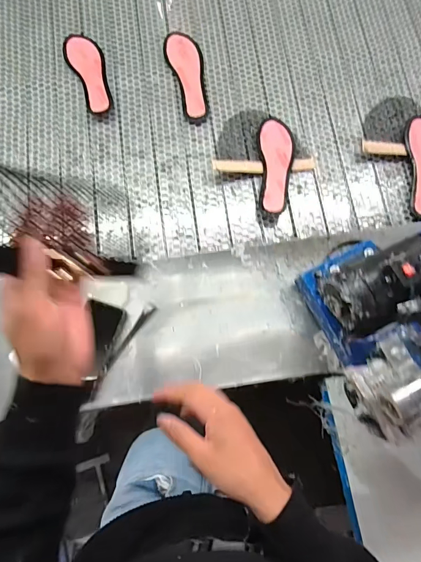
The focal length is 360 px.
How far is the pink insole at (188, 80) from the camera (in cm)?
81.4
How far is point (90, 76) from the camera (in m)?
0.797
